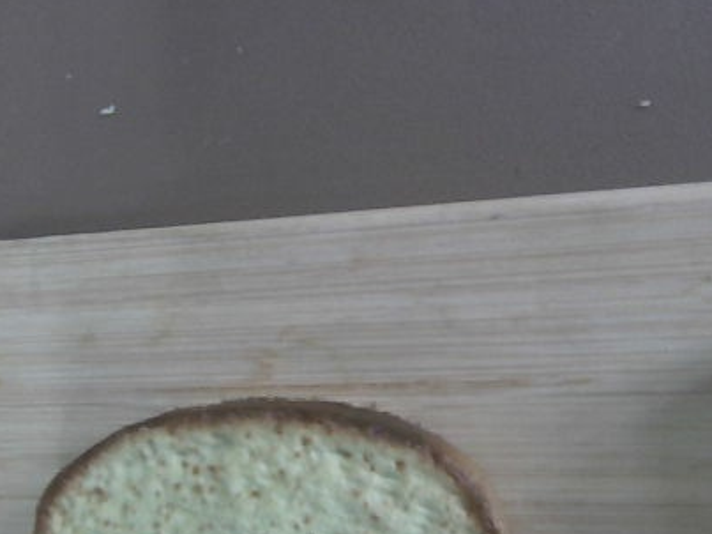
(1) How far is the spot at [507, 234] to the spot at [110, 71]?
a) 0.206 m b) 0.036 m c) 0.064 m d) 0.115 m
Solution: d
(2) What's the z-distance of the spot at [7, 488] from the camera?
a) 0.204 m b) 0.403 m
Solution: a
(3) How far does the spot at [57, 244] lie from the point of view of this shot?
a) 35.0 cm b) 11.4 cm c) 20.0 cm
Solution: c
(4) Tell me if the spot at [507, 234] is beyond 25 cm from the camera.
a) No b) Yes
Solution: a
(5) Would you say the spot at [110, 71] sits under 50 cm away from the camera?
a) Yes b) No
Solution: a
